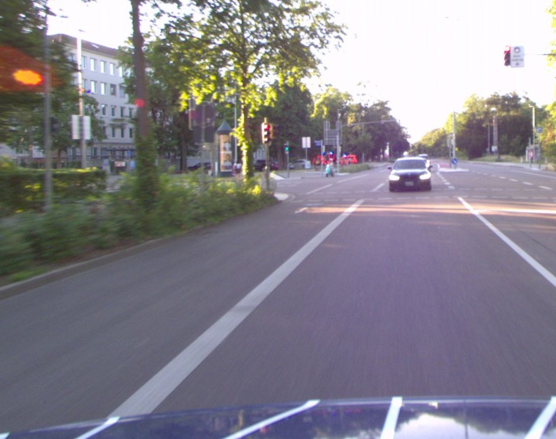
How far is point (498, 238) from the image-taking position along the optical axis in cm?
845

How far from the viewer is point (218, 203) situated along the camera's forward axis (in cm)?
1420

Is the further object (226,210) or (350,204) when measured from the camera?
(350,204)

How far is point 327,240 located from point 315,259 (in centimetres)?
179

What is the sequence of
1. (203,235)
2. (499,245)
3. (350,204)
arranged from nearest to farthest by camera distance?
(499,245), (203,235), (350,204)

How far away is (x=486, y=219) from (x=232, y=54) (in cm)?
898

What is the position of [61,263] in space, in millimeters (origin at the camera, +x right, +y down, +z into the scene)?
(-3097, 595, 8351)

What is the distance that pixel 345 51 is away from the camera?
14.7 meters

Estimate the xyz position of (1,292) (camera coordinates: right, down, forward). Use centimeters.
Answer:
(-335, 85, 729)

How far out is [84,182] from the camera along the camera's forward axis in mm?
18511

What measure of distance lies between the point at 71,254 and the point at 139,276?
1200mm

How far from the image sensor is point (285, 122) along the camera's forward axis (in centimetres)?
6274

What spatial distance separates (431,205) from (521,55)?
7573 mm

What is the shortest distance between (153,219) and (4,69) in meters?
8.51

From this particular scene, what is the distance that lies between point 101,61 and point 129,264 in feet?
243

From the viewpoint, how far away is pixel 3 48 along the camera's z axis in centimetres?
1549

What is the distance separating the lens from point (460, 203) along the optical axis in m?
14.4

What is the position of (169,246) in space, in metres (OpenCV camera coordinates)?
(-2.04, 0.50, 10.63)

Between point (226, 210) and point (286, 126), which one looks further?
point (286, 126)

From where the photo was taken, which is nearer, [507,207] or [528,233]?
[528,233]

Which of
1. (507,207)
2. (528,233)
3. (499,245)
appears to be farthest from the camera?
(507,207)

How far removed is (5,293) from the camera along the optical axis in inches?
285

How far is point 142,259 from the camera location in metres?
9.59
